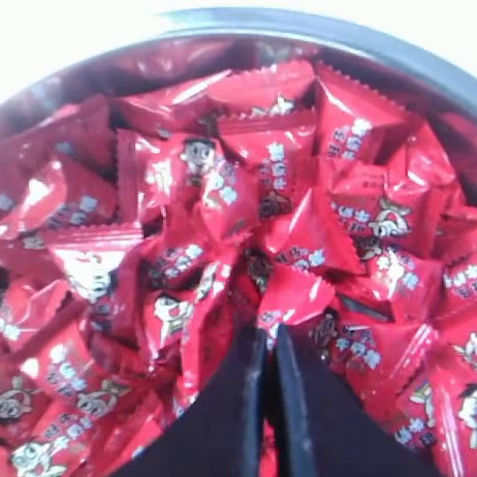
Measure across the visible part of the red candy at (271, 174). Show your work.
Real size ≈ 2.9 cm
Endpoints: (266, 118), (276, 213)
Size in pixels = √((276 − 266)² + (213 − 118)²) = 96 px
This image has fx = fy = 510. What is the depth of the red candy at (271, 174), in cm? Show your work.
Depth = focal length × real size ÷ size in pixels = 510 × 2.9 ÷ 96 = 15.4 cm
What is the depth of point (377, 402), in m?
0.145
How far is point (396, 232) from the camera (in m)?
0.145
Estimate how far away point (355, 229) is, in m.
0.147
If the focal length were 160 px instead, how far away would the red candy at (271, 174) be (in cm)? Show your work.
Depth = focal length × real size ÷ size in pixels = 160 × 2.9 ÷ 96 = 4.8 cm
